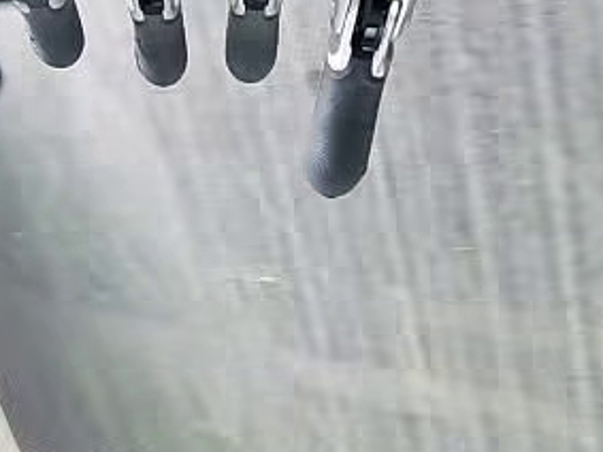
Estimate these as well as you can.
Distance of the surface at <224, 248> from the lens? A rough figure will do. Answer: 101 cm
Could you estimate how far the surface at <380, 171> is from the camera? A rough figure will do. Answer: 79 cm
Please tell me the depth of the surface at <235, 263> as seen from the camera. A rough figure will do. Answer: 101 cm
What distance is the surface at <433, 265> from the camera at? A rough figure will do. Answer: 81 cm
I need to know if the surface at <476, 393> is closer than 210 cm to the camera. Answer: yes
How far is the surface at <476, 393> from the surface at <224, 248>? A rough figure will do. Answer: 38 cm
